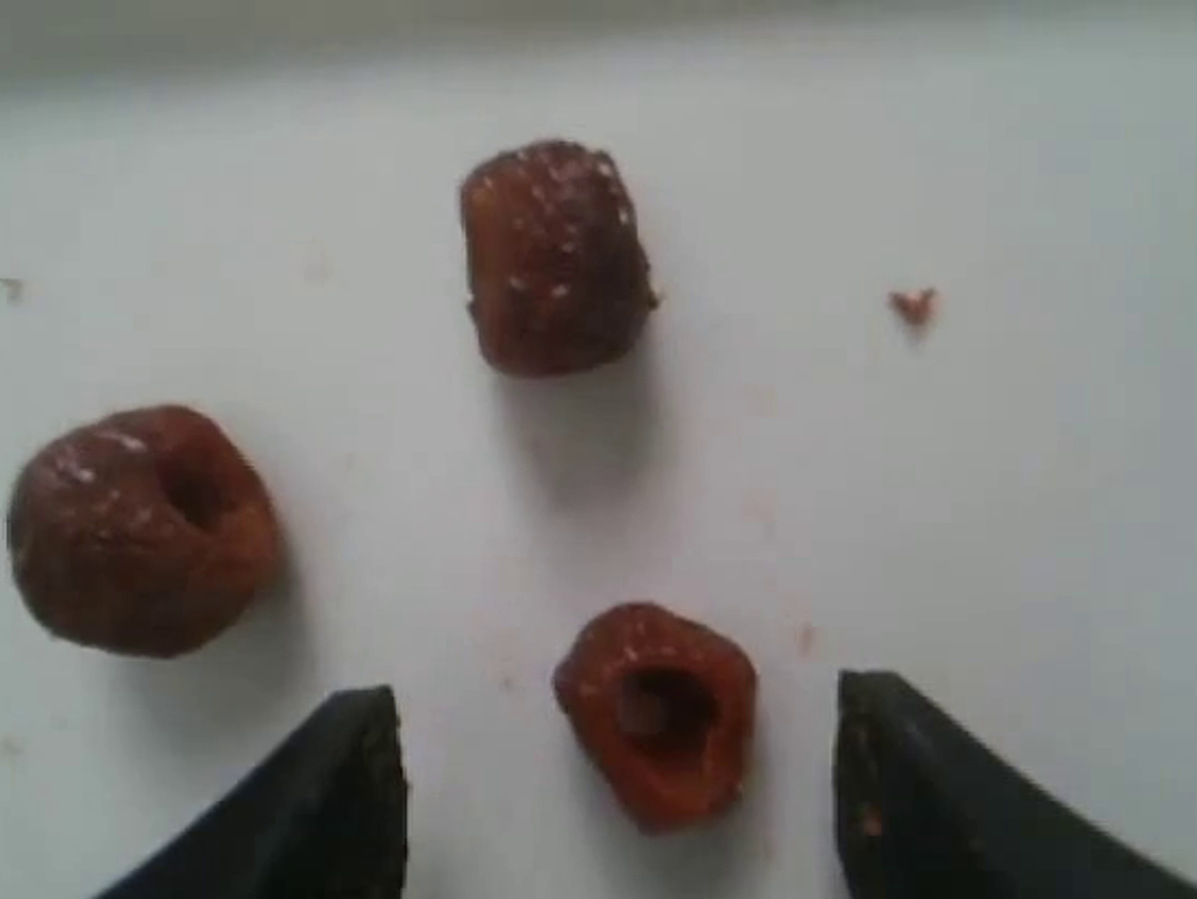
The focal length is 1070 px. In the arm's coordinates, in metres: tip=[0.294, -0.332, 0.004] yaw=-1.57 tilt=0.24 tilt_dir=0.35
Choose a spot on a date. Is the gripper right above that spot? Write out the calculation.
Date: pixel (662, 710)
Spot straight below the gripper: (616, 747)
Gap right in the image: about 0.005 m
Gap up in the image: about 0.002 m
Image right, in the arm's axes = (cos(yaw), sin(yaw)) = (cos(-1.57), sin(-1.57)) = (0.001, -1.000)
Image up, in the arm's axes = (-sin(yaw), cos(yaw)) = (1.000, 0.001)
Move = gap right * image right + gap up * image up = 0.005 * (0.001, -1.000) + 0.002 * (1.000, 0.001) = (0.002, -0.005) m
Goal = tip + move = (0.294, -0.332) + (0.002, -0.005) = (0.296, -0.337) m
Distance to move = sqrt(0.002^2 + (-0.005)^2) = 0.005 m
Lined up (within 0.02 m)? 0.005 < 0.02, so yes
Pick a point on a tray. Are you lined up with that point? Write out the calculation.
Tray: pixel (1039, 482)
Spot straight below the gripper: (616, 747)
Gap right in the image: about 0.049 m
Gap up in the image: about 0.030 m
Image right, in the arm's axes = (cos(yaw), sin(yaw)) = (cos(-1.57), sin(-1.57)) = (0.001, -1.000)
Image up, in the arm's axes = (-sin(yaw), cos(yaw)) = (1.000, 0.001)
Move = gap right * image right + gap up * image up = 0.049 * (0.001, -1.000) + 0.030 * (1.000, 0.001) = (0.030, -0.049) m
Goal = tip + move = (0.294, -0.332) + (0.030, -0.049) = (0.324, -0.381) m
Distance to move = sqrt(0.030^2 + (-0.049)^2) = 0.057 m
Lined up (within 0.02 m)? 0.057 >= 0.02, so no
